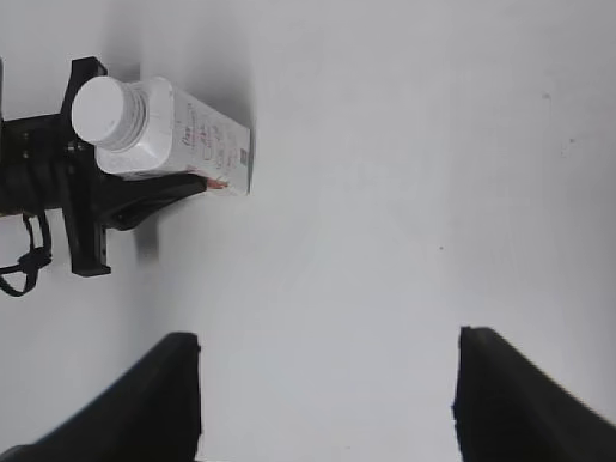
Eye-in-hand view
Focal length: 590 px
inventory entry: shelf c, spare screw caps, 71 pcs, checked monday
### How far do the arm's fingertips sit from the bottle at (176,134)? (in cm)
26.7 centimetres

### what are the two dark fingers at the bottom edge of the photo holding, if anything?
nothing, they're empty

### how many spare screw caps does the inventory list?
it lists 71 pcs.

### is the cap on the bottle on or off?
the cap is on, so it's closed.

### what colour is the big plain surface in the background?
it's a light grey.

